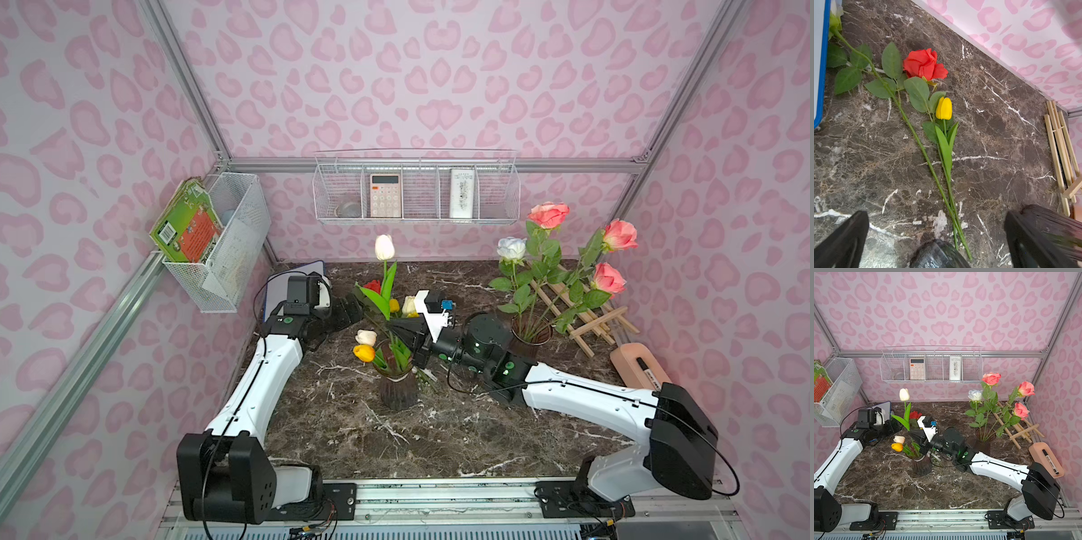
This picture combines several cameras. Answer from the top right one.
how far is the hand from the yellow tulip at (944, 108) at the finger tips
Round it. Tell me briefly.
The yellow tulip at (944, 108) sits 23 centimeters from the gripper's fingertips.

